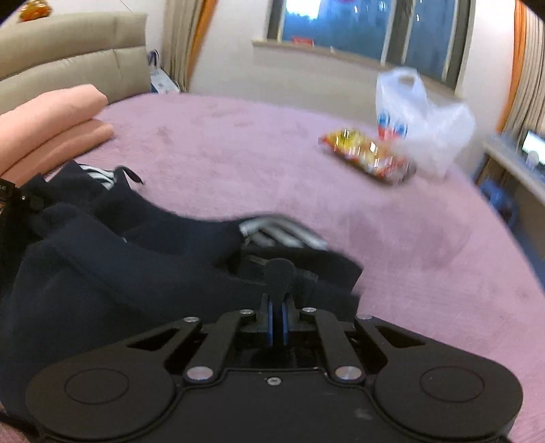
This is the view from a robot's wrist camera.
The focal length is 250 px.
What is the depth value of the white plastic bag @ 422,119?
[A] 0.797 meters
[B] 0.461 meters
A
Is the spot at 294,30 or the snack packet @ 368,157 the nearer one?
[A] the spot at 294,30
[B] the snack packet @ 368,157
B
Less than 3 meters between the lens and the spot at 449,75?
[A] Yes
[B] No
A
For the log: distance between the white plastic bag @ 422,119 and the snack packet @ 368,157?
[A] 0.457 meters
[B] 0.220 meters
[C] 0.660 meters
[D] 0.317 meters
A
